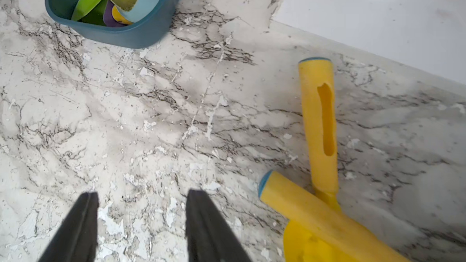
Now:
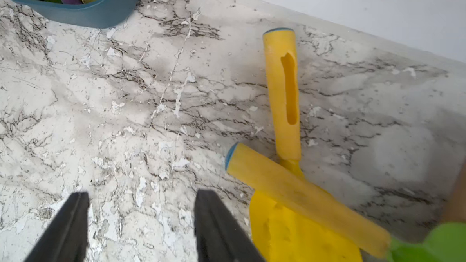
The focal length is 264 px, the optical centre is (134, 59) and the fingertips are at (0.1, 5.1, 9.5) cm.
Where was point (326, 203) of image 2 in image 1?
[366, 241]
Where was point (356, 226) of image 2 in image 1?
out of view
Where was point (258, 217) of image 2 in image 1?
[292, 248]
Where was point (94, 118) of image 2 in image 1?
[126, 135]
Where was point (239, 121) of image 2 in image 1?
[272, 148]
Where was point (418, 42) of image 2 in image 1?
out of view
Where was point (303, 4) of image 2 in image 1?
[341, 34]
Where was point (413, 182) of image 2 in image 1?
[463, 227]
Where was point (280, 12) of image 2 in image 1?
[316, 40]
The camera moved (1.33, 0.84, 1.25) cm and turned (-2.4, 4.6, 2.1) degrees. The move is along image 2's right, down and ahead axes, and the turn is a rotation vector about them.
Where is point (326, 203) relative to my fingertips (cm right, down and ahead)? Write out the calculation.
Match in image 1: (366, 241)
Lens distortion: small
Corrected for the turn = (366, 241) rotated by (2.4, -4.6, -2.1) degrees = (331, 207)
Parallax in x = 331 − 326 = 5 px, too small to triangulate
Depth by eye ≈ 17.9 cm
Right of the camera ≈ 13.1 cm
Down from the camera ≈ 9.2 cm
From the fingertips = (right, down, depth) − fingertips = (13.1, 9.2, 17.9) − (0.1, 5.1, 9.5) = (13.0, 4.1, 8.4) cm
Between the fingers? no
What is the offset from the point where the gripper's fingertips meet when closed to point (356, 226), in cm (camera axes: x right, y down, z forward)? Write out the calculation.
Match in image 1: out of view, so can't triangulate
Depth by eye ≈ 17.0 cm
Right of the camera ≈ 14.4 cm
Down from the camera ≈ 10.1 cm
From the fingertips = (right, down, depth) − fingertips = (14.4, 10.1, 17.0) − (0.1, 5.1, 9.5) = (14.3, 5.0, 7.5) cm
Between the fingers? no
